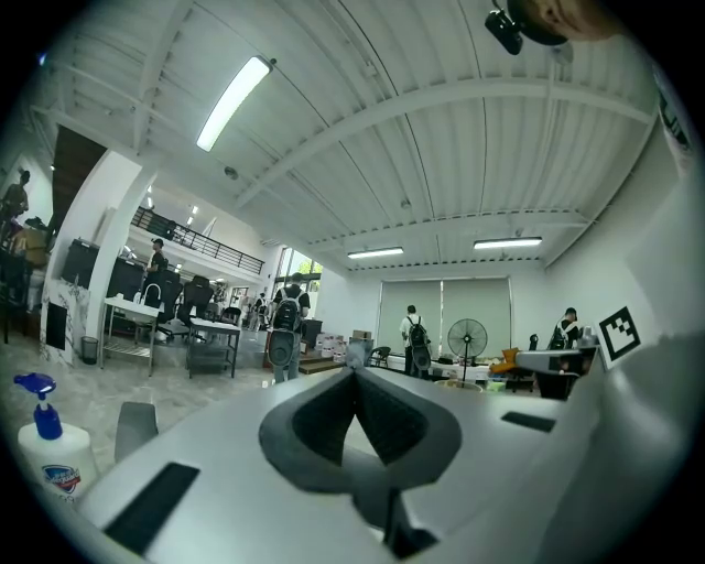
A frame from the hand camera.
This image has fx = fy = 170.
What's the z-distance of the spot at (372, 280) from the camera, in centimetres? about 527.9 cm
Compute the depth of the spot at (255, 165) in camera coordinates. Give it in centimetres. about 185.9 cm
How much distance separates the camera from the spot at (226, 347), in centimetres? about 232.0 cm
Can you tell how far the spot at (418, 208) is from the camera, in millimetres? about 2389 mm
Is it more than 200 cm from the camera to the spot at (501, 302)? yes
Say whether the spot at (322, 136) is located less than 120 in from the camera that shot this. yes
